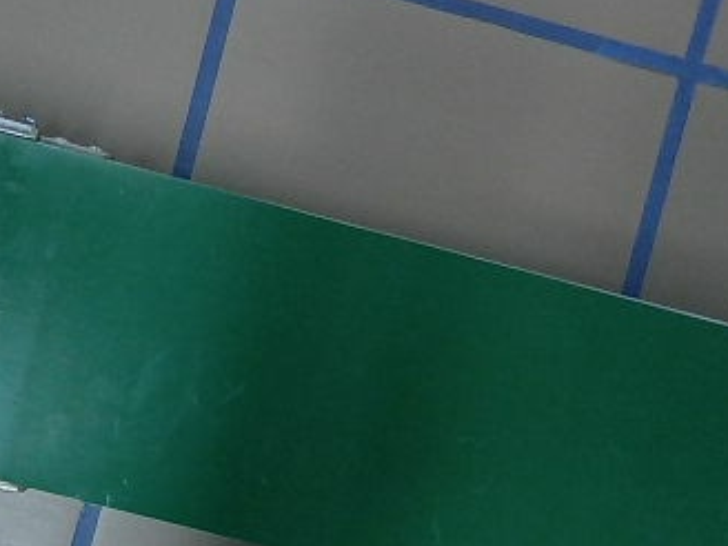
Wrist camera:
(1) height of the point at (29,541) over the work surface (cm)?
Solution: 0.0
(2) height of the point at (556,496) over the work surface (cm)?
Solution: 6.9
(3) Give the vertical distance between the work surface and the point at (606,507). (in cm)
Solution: 6.9
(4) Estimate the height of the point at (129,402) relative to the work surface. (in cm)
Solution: 6.9
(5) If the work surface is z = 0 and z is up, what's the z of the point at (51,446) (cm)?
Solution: 7.0
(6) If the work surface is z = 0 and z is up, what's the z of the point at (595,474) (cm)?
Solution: 6.9
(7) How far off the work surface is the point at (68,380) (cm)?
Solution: 6.9
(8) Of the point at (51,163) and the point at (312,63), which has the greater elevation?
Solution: point at (51,163)
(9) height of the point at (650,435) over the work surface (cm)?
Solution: 6.8
